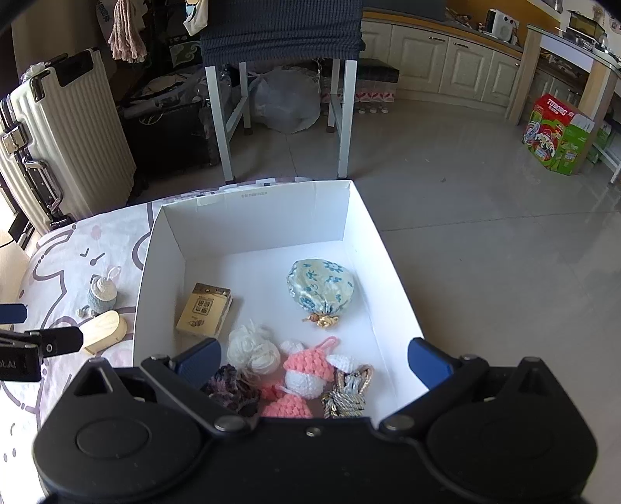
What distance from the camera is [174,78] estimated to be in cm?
84.2

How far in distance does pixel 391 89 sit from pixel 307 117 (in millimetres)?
448

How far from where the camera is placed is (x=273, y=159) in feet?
3.068

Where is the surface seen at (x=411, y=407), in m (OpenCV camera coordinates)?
(0.023, 0.033, 0.061)

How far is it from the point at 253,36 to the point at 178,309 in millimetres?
582

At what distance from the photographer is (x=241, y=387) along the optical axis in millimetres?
268

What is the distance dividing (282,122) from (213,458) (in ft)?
3.765

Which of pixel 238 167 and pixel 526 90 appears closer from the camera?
pixel 238 167

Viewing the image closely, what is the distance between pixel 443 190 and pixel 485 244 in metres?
0.242

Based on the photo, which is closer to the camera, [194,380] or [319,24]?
[194,380]

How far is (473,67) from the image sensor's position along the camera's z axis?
1218 mm

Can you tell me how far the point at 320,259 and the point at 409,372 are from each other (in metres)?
0.208

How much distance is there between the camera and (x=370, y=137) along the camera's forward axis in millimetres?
1048

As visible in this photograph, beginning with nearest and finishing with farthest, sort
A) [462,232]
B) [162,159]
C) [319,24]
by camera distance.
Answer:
[319,24]
[462,232]
[162,159]

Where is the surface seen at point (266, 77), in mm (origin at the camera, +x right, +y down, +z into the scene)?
(-195, -748, 943)

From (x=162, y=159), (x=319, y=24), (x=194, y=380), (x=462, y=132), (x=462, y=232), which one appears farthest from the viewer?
(x=462, y=132)

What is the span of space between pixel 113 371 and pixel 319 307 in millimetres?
293

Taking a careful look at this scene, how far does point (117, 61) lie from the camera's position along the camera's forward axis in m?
0.813

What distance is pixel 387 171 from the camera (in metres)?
0.899

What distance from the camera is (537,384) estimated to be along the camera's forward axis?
0.064 meters

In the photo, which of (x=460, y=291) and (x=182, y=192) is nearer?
(x=460, y=291)

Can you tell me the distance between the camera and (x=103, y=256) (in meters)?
0.438

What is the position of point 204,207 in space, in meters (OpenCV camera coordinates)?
(-0.150, -0.082, 0.363)
